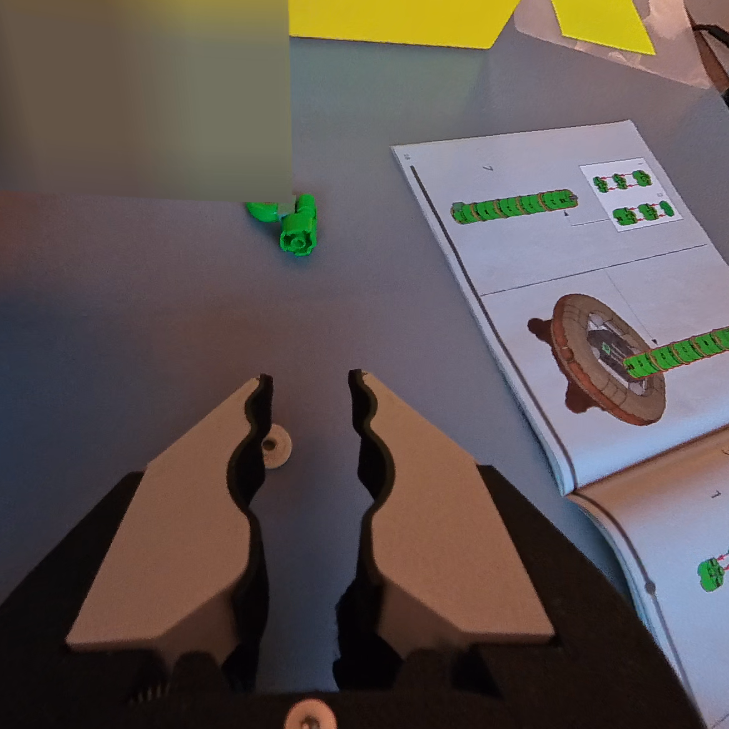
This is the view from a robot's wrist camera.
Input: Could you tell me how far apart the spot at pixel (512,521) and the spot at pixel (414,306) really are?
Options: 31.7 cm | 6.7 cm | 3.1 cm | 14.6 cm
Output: 14.6 cm
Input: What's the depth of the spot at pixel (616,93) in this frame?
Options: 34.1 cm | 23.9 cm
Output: 34.1 cm
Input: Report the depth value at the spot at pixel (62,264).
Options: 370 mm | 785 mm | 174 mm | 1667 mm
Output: 174 mm
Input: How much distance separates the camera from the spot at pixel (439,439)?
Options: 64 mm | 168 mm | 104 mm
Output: 104 mm
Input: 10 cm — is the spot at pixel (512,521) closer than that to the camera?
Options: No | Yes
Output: Yes
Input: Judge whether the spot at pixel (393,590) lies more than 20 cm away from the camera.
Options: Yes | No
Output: No
